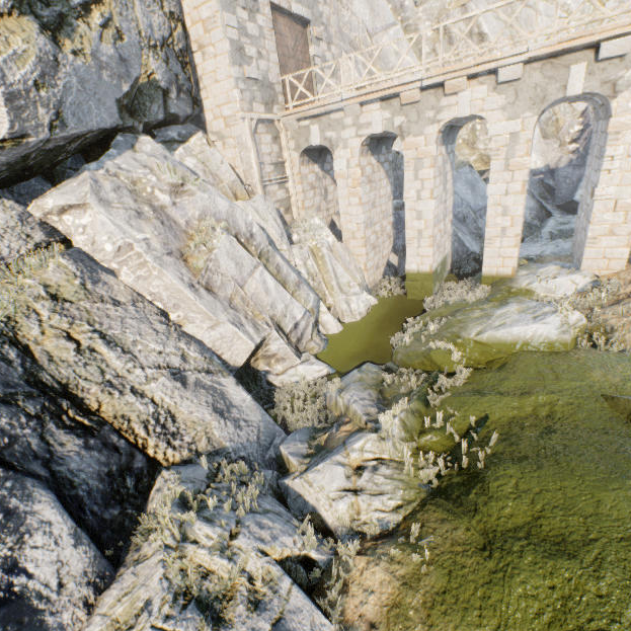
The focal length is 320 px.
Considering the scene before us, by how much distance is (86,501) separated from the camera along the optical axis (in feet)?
16.6

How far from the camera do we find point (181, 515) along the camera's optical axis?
4.94 m

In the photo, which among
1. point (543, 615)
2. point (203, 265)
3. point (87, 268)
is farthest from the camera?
point (203, 265)

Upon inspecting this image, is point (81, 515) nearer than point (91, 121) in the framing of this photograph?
Yes

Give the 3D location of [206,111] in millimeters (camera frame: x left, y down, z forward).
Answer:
(4451, -8302, 13245)

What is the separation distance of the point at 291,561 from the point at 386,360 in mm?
6843

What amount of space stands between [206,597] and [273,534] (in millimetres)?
1322

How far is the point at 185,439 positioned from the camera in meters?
6.92

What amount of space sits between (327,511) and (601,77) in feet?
43.2

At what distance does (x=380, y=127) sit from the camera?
40.4 ft

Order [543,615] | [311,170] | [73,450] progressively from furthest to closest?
1. [311,170]
2. [73,450]
3. [543,615]

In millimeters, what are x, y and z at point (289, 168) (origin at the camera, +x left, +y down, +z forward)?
(1201, -6748, 14898)

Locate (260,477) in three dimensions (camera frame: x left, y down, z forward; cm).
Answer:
(112, 334, 669)

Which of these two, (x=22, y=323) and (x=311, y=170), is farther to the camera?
(x=311, y=170)

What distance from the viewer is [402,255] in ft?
58.3

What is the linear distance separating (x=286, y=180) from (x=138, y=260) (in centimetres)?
912

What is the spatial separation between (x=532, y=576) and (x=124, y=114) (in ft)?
43.2

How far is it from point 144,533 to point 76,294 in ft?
16.9

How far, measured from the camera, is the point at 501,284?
12.1 metres

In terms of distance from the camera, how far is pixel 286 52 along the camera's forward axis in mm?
14452

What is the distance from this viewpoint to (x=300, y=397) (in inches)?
383

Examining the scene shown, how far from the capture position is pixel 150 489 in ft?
19.4

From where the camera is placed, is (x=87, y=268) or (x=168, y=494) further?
(x=87, y=268)
